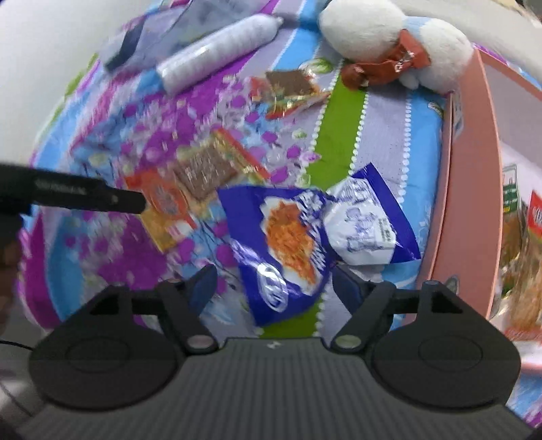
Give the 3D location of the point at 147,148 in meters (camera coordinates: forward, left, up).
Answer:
(0.279, 0.160, 0.076)

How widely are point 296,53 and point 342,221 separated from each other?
0.288 meters

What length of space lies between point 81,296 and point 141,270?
0.105m

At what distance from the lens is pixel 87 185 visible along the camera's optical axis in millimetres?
131

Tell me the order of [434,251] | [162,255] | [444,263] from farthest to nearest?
[162,255] → [434,251] → [444,263]

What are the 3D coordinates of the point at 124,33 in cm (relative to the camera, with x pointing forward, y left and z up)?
(31.1, 27.6, 32.3)

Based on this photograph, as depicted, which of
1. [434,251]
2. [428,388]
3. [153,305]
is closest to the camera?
[428,388]

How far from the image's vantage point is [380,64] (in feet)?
0.844

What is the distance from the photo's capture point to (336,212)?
0.208 meters

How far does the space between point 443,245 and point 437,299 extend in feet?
0.453

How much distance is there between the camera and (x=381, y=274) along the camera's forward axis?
21.1 cm

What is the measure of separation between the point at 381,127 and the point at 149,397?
0.314m

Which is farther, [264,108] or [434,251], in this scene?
[264,108]

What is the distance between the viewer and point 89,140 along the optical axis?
0.268 metres

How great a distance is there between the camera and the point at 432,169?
24.0 cm

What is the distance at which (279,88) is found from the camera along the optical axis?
301 millimetres

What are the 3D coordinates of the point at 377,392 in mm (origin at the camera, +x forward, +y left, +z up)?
(38, -21, -37)

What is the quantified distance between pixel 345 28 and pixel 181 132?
0.841 ft

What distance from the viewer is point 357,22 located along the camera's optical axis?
25.0cm

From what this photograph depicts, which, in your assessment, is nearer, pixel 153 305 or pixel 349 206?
pixel 153 305

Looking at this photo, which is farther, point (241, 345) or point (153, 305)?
point (153, 305)

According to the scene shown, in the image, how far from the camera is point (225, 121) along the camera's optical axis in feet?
0.981

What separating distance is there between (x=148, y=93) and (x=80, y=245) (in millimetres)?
244
